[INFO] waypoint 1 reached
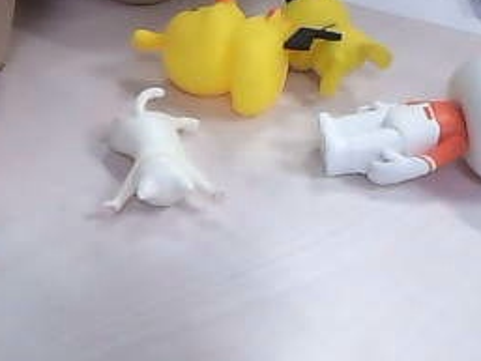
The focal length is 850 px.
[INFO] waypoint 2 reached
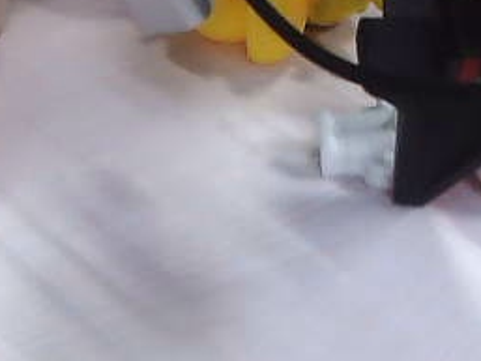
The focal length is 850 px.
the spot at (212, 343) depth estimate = 23.7 cm
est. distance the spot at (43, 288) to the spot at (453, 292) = 12.2 cm
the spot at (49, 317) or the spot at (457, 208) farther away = The spot at (457, 208)
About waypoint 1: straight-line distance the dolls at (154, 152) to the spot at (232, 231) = 4.6 cm
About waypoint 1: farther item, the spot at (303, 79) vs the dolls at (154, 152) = The spot at (303, 79)
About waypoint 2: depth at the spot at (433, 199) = 28.4 cm
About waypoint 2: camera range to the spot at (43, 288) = 24.6 cm
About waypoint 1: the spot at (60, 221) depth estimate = 28.5 cm
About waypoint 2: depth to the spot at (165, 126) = 31.3 cm
